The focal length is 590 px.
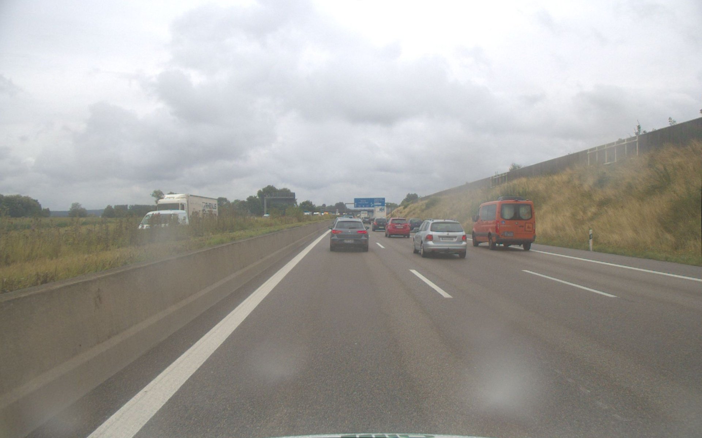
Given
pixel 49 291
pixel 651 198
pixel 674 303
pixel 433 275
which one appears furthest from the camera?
pixel 651 198

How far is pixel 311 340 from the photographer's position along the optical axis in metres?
7.31

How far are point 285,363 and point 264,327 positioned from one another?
2.04m

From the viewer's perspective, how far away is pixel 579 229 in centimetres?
4107

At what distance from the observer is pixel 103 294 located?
18.4 feet

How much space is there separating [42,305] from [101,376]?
1.06 metres

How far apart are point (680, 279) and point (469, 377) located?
1198 centimetres

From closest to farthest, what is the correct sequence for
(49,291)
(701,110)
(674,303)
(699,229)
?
(49,291)
(674,303)
(699,229)
(701,110)

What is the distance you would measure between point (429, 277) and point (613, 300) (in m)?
5.02

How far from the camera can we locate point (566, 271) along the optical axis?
1734 centimetres

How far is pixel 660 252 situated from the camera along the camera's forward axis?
978 inches

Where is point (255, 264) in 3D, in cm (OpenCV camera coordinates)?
(-257, 120, 1503)

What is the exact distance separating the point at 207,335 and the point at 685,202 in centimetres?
3077

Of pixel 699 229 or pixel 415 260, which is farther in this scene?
pixel 699 229

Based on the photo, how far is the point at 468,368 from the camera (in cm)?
608

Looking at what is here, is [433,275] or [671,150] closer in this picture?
[433,275]

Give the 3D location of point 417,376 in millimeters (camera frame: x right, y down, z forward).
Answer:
(587, 1487, 5716)

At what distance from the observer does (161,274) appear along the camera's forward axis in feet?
24.7

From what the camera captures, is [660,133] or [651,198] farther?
[660,133]

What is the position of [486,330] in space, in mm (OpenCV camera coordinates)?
(1769, 1496, 8047)

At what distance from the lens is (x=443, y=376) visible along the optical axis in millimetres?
5703

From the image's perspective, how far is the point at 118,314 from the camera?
19.5ft

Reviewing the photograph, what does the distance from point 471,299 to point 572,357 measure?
4512mm
